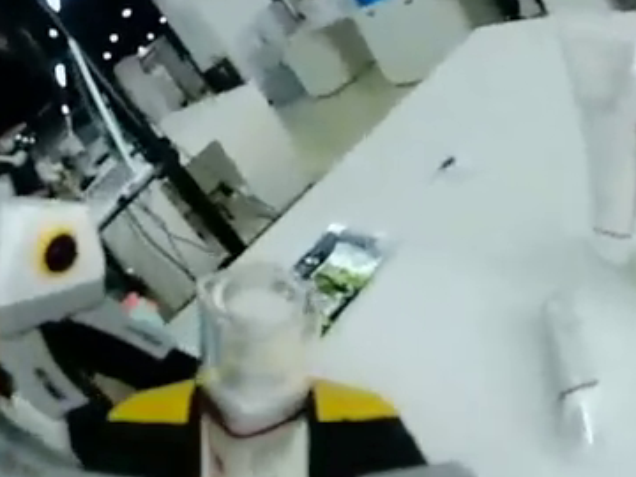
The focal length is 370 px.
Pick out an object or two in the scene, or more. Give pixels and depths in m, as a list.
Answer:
- bottle (253, 366): 0.093 m

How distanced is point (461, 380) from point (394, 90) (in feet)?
9.814

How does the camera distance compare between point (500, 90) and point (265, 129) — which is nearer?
point (500, 90)

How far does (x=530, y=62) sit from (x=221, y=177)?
1853 millimetres

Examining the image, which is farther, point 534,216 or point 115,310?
point 534,216

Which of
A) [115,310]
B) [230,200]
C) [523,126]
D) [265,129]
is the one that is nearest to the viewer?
[115,310]

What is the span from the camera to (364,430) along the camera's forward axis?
83 millimetres

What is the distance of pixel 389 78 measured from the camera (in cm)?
288.3

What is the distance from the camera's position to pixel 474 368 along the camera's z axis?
259 millimetres

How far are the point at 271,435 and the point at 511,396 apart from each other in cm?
20.4

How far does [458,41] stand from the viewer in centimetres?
221.6

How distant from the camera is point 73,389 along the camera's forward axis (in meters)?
0.128

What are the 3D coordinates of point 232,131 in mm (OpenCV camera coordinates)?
(-453, -579, 1903)

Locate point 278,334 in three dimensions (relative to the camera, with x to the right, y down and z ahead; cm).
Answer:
(-0.9, 2.4, 9.0)

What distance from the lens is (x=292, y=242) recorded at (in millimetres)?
523

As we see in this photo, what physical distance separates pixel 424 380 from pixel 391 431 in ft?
0.703

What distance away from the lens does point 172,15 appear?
3.900 m

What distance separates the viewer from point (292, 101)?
13.575 feet
